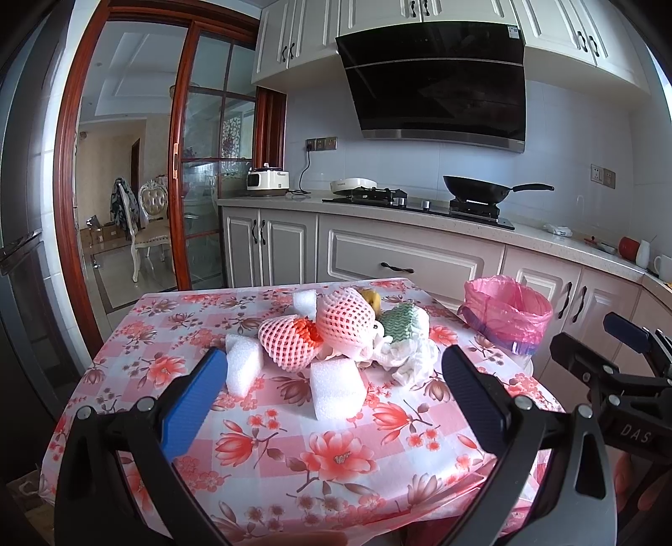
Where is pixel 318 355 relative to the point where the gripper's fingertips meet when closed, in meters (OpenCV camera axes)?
(-0.024, 0.087, 0.252)

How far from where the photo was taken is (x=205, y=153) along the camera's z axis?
1.441 m

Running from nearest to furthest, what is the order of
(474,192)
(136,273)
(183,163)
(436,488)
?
(436,488), (474,192), (183,163), (136,273)

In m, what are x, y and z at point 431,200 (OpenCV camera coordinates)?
(0.539, -0.418, 1.321)

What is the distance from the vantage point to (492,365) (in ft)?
1.301

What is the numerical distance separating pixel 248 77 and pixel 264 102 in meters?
0.261

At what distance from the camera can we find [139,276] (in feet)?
7.728

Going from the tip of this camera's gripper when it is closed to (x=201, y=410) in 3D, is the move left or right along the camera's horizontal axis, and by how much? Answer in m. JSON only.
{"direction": "left", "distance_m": 0.053}

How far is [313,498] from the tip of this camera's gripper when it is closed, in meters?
0.207

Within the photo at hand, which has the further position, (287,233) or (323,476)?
(287,233)

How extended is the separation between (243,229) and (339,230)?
2.117ft

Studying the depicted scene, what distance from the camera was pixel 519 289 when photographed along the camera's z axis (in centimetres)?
58.5

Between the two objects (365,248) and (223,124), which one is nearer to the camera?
(365,248)

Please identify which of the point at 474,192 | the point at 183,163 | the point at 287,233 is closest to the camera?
the point at 474,192

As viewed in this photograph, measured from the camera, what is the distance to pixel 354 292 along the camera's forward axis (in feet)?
1.279

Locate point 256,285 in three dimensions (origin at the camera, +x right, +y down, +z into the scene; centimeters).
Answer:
(-45.3, 5.4, 146.7)

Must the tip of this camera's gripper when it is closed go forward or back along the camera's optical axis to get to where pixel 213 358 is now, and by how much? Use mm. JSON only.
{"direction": "back", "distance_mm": 29}

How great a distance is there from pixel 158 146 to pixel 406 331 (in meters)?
5.325

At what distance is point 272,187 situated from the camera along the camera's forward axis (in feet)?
5.098

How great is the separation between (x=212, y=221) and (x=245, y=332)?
1445mm

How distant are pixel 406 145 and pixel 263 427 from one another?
147.2cm

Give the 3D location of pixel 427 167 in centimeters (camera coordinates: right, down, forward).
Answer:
(51.2, -60.0, 127.6)

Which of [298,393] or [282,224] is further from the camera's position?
[282,224]

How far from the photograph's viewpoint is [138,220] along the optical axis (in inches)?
92.80

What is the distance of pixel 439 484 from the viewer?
0.205m

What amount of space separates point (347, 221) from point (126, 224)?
98.51 inches

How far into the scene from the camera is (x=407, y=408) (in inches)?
12.66
